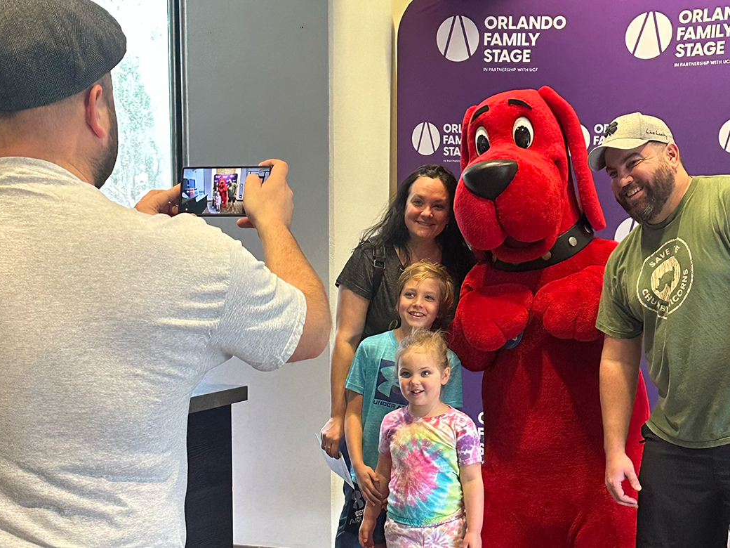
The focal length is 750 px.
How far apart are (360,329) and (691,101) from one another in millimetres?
1965

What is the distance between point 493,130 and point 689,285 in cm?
67

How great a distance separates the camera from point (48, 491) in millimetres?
950

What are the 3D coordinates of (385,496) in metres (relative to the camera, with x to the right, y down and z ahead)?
(0.06, 0.64, 2.19)

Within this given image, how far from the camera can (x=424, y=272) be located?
2.21m

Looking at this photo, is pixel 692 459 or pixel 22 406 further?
pixel 692 459

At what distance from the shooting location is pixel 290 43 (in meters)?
3.56

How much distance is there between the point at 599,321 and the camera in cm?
202

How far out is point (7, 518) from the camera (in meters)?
0.95

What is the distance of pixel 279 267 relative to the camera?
118 cm

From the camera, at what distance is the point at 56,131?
1.04 meters

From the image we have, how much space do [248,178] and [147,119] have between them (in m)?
2.95

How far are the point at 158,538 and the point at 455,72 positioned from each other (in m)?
2.98

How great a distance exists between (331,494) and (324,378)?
57 centimetres

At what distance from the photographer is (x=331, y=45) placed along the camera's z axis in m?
3.52

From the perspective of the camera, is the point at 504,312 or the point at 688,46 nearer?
the point at 504,312

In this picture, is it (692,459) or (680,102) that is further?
(680,102)

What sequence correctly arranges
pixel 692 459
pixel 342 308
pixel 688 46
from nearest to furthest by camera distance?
pixel 692 459 → pixel 342 308 → pixel 688 46

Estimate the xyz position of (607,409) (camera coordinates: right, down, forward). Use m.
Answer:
(0.62, 0.35, 1.95)

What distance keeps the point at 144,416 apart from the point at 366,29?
3.02 m

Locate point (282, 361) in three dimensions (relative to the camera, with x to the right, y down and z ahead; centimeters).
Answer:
(-12, 13, 109)

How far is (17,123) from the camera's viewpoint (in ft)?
3.38

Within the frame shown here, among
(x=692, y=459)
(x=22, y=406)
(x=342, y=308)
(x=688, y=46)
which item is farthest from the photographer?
(x=688, y=46)
